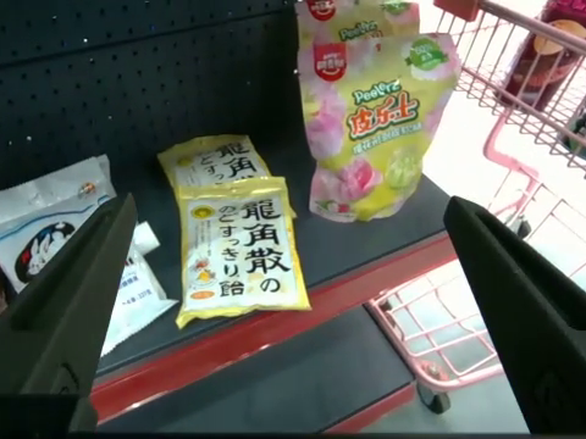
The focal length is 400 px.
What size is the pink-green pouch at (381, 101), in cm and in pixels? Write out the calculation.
Actual span: about 20.1 cm
Edge pixels: (376, 40), (392, 213)
Apparent span = sqrt((392 - 376)^2 + (213 - 40)^2) = 174 px
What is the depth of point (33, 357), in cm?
7.1
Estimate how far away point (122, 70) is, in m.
0.482
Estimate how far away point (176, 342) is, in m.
0.390
